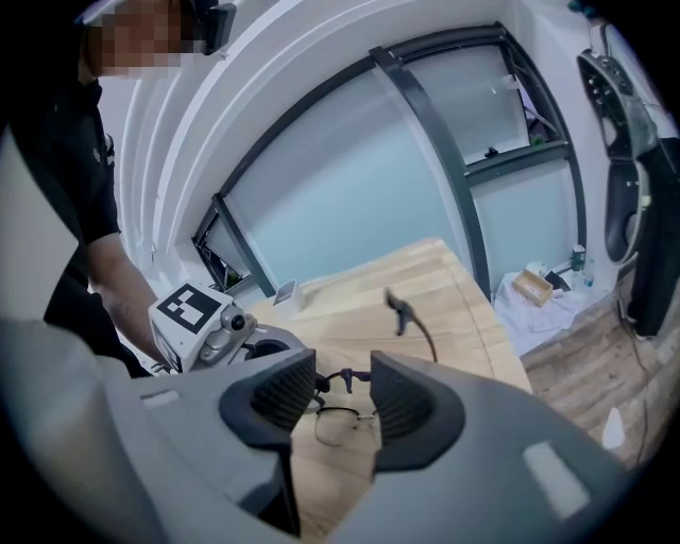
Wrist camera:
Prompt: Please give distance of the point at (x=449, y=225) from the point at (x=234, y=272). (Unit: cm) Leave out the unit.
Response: 251.3

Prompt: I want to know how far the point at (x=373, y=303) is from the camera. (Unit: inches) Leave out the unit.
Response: 14.8

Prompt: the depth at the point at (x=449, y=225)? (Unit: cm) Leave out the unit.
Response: 86.1

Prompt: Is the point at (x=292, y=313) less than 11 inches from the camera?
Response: no

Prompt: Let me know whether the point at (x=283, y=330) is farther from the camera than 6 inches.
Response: yes

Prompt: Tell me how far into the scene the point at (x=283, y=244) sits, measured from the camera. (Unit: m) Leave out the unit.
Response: 1.356

